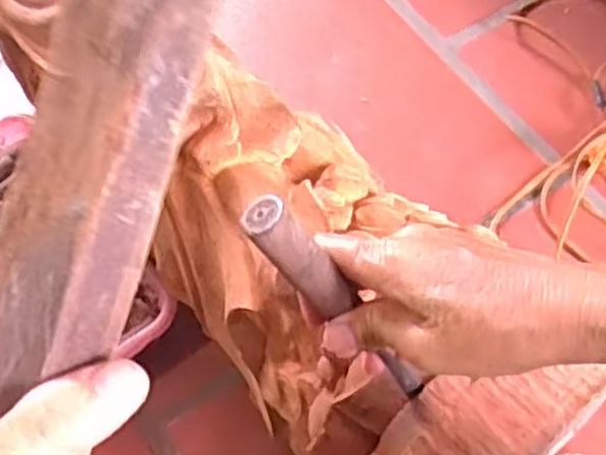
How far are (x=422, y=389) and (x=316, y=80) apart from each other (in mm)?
567

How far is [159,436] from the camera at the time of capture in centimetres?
71.7

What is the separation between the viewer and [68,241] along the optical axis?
0.221 metres

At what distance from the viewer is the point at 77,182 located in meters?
0.221

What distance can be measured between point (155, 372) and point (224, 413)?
0.079 m

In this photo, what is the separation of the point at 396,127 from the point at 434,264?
58.0 centimetres

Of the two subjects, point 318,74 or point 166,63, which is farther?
point 318,74

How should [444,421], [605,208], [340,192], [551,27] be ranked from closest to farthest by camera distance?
[444,421]
[340,192]
[605,208]
[551,27]

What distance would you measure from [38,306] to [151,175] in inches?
2.02

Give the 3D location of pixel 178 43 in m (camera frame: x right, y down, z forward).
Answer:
(-0.036, -0.053, 0.217)

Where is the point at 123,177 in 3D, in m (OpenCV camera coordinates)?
(-0.052, -0.015, 0.221)

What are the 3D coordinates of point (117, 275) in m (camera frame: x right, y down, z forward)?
(-0.056, 0.015, 0.230)

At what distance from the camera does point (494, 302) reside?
0.304m

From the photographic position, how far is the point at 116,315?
0.234 m

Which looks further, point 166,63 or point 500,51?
point 500,51

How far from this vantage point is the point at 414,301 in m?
0.317

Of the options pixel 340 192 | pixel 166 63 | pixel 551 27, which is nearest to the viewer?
pixel 166 63

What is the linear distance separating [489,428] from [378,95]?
0.564 m

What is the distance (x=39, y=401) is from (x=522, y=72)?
0.809 metres

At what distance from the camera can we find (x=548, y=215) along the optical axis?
2.646ft

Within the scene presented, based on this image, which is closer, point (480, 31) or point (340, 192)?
point (340, 192)

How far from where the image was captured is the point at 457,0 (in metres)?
0.977

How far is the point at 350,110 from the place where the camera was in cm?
90.0
